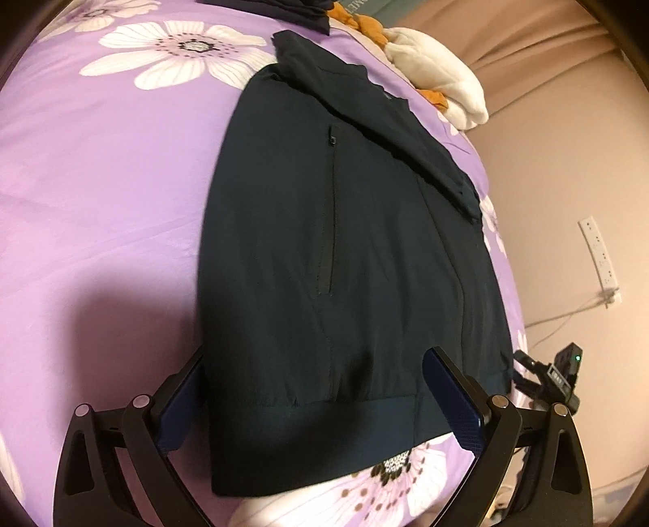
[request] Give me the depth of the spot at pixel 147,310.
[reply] about 92 millimetres
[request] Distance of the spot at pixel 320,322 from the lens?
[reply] about 140 millimetres
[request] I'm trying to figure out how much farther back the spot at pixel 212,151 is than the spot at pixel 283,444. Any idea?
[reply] about 43 millimetres
